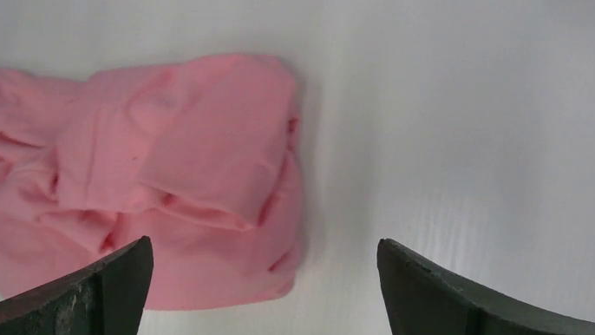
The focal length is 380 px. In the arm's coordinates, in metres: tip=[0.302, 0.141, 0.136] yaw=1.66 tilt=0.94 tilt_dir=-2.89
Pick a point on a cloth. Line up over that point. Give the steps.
Cloth: at (63, 167)
Where the gripper would land: (303, 234)
Error right in the picture ≈ -0.177 m
Error up in the picture ≈ 0.049 m
Picture right, in the arm's axes = (cos(yaw), sin(yaw)) = (cos(1.66), sin(1.66)) = (-0.089, 0.996)
Picture up, in the arm's axes = (-sin(yaw), cos(yaw)) = (-0.996, -0.089)
Move = error right × picture right + error up × picture up = -0.177 × (-0.089, 0.996) + 0.049 × (-0.996, -0.089) = (-0.033, -0.181) m
Target = tip + move = (0.302, 0.141) + (-0.033, -0.181) = (0.269, -0.040) m
Distance to move = √((-0.033)² + (-0.181)²) = 0.184 m
Lined up before the move (within 0.02 m)? 0.184 ≥ 0.02, so no
